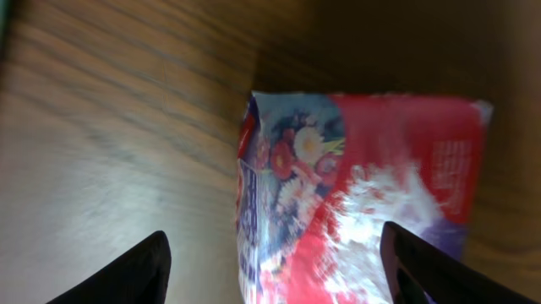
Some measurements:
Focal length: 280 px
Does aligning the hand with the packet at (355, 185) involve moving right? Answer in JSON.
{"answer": true}
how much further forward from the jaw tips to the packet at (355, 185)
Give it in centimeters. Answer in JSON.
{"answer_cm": 3.5}
